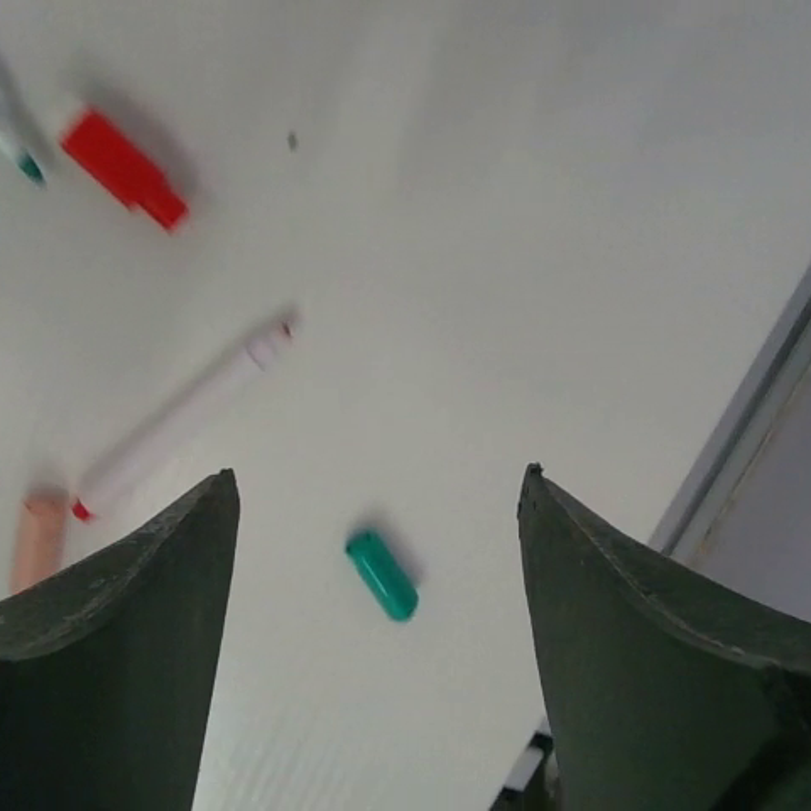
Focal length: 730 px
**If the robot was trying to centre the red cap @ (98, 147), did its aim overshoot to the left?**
No.

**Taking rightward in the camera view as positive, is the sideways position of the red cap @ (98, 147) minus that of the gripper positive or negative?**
Negative.

